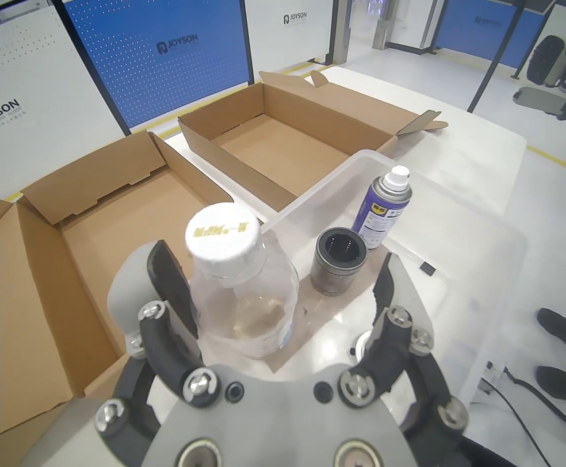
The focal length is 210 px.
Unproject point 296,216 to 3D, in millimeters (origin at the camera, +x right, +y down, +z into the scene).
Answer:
(20, -26, 223)

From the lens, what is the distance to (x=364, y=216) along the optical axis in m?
0.242

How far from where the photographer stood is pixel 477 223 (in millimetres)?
210

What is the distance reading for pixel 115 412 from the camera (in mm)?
62

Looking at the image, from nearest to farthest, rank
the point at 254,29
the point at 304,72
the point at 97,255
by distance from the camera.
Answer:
the point at 97,255 → the point at 254,29 → the point at 304,72

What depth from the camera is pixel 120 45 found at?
1475mm

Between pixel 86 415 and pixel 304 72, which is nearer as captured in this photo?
pixel 86 415

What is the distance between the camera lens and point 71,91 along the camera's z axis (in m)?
1.454

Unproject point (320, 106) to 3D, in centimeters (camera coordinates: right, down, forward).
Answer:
(8.2, -25.6, 39.3)

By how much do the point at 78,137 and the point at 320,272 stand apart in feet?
7.912

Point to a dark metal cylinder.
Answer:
(338,261)

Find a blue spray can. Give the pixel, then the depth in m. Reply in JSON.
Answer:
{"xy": [381, 208], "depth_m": 0.220}

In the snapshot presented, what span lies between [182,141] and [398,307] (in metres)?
0.507

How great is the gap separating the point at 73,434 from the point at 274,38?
3.182 metres

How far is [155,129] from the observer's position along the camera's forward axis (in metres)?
2.014

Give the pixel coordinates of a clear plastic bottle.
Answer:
(240, 288)

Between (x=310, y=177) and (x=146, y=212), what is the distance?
0.919 feet

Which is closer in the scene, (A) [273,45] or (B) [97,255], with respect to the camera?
(B) [97,255]

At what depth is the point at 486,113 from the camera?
6.740 ft

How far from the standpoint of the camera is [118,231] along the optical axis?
316 millimetres
